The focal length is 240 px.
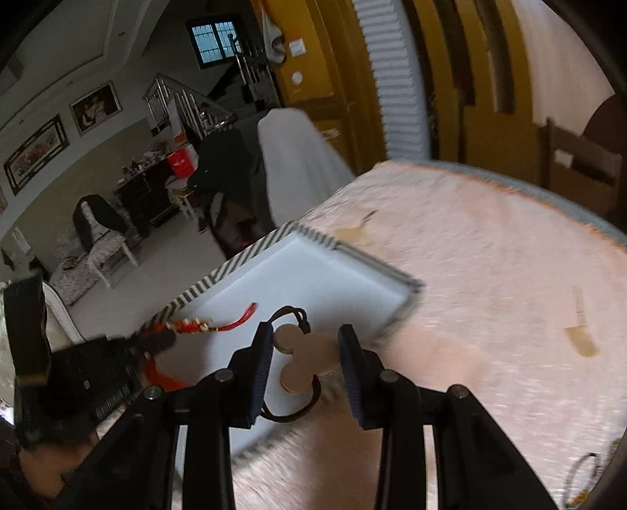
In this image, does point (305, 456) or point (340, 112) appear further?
point (340, 112)

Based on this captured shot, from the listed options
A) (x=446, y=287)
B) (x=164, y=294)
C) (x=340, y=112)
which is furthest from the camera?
(x=164, y=294)

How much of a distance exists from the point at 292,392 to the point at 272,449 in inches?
4.98

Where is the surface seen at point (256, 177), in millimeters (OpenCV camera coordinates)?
(-174, -345, 859)

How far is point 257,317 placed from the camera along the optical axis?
28.8 cm

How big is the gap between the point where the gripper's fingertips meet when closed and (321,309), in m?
0.146

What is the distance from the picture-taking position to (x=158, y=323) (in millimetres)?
283

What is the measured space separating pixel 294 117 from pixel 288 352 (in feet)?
2.796

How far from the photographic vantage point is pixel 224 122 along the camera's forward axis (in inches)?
64.31

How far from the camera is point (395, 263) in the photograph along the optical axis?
299 millimetres

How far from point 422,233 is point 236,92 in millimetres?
4005

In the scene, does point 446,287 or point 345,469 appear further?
point 446,287

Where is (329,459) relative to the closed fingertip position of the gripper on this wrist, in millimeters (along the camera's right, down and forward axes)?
(22, 123, 23)

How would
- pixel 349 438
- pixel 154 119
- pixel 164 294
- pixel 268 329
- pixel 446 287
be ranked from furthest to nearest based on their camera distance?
pixel 154 119
pixel 164 294
pixel 446 287
pixel 349 438
pixel 268 329

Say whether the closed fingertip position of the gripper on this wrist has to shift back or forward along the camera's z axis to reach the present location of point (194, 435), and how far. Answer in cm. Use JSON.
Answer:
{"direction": "back", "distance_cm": 8.2}

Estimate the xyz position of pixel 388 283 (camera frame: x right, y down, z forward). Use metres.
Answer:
(0.099, 0.017, 0.263)

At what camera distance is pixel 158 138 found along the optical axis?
2.864 meters

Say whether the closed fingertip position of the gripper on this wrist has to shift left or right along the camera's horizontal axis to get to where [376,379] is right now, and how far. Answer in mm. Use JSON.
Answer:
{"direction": "right", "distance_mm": 25}

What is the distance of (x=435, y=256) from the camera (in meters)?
0.289

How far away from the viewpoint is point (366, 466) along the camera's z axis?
0.459ft

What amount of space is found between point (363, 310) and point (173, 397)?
22.2cm

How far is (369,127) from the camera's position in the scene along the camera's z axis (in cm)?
95.8

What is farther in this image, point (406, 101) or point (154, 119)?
point (154, 119)

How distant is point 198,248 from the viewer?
6.898ft

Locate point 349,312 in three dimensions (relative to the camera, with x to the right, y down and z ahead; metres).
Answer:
(0.052, 0.049, 0.260)

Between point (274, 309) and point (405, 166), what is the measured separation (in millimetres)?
479

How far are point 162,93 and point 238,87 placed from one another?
50.59 inches
